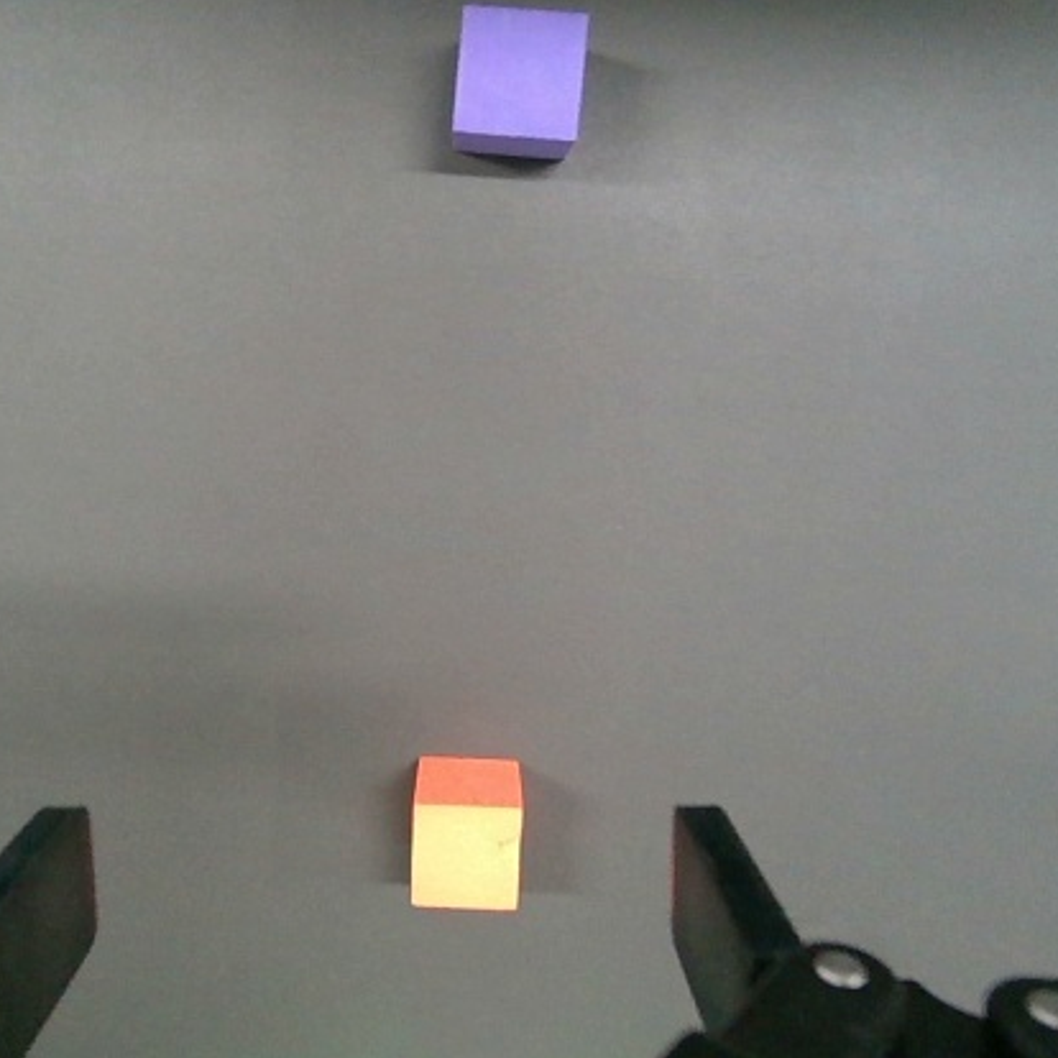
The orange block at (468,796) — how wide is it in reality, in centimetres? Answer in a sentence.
The breadth of the orange block at (468,796) is about 5.9 cm.
